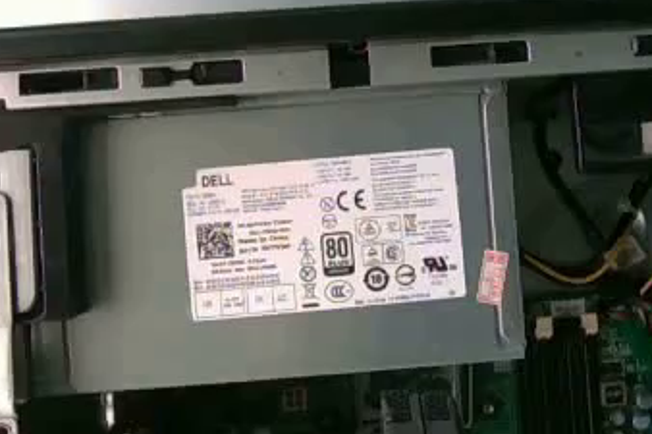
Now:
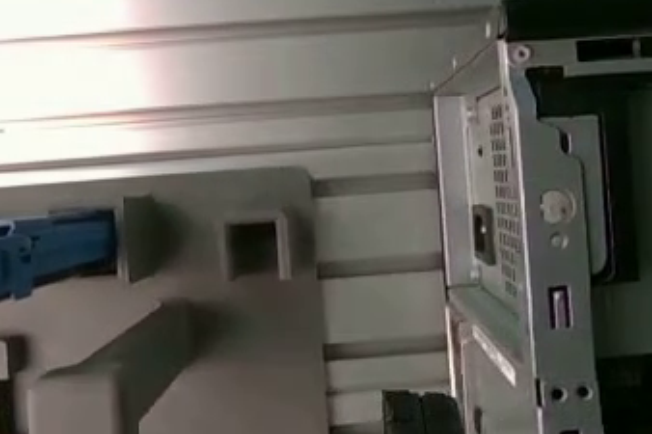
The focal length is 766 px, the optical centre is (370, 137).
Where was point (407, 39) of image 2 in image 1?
hidden
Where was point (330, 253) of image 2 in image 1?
hidden
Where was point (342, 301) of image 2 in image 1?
hidden
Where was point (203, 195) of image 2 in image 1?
out of view
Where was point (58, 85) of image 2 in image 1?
out of view
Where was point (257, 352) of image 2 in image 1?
out of view
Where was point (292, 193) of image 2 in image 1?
out of view
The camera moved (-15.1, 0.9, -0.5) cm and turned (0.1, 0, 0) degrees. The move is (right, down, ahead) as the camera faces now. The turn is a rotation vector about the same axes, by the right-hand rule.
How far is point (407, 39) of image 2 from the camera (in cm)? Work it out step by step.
Same point in image 1: hidden, so can't triangulate
Depth ≈ 37.8 cm
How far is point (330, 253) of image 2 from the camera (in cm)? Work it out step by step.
Same point in image 1: hidden, so can't triangulate
Depth ≈ 37.2 cm
